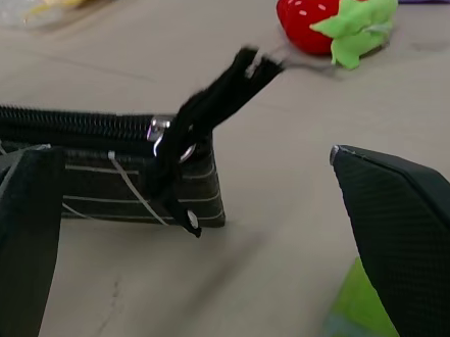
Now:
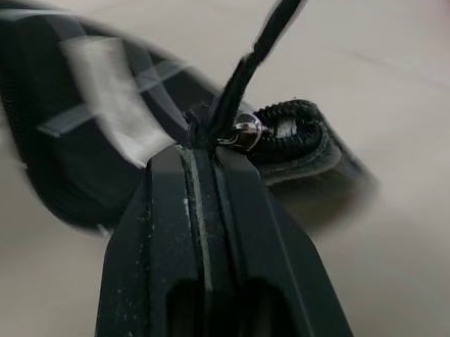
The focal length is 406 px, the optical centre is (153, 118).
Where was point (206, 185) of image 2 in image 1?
on the gripper
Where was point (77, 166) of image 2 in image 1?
moved
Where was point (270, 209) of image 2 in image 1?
on the gripper
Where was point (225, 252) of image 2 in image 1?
on the gripper
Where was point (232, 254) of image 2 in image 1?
on the gripper
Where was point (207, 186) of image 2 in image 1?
on the gripper
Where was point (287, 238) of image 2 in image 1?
on the gripper
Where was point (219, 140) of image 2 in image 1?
on the gripper
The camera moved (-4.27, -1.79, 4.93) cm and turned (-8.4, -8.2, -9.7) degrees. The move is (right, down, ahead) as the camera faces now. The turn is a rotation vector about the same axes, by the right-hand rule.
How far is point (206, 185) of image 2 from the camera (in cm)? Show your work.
Match in image 1: it moves with the camera, so can't triangulate
Depth ~ 7.2 cm
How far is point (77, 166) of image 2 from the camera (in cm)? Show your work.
Match in image 1: it moved, so can't triangulate
Depth ~ 11.6 cm
